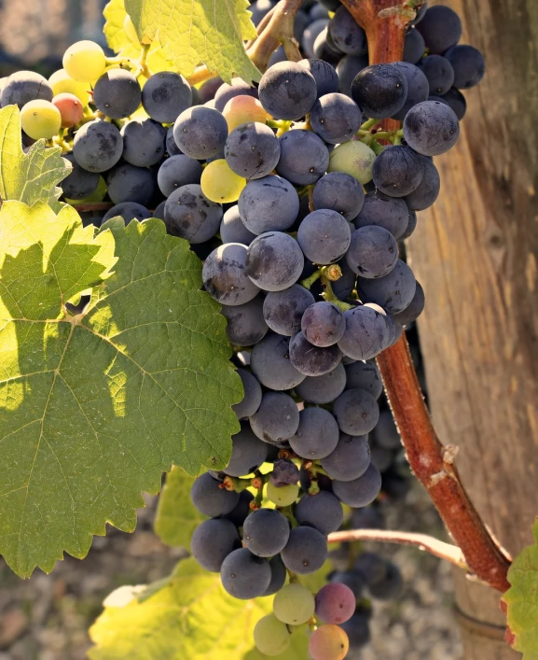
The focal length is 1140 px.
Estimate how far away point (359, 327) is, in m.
0.251
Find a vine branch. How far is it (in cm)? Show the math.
Position in the image: (405, 540)
Endpoints: (332, 533), (462, 554)
Span in pixels = sqrt((462 - 332)^2 + (554 - 533)^2) = 132 px
Actual span: about 3.9 cm
Distance = focal length * actual span / span in pixels = 1140 * 3.9 / 132 = 33.7 cm
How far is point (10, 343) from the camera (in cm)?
26.1
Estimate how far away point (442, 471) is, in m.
0.307
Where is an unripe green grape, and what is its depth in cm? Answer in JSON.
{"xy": [352, 161], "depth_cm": 26.2}
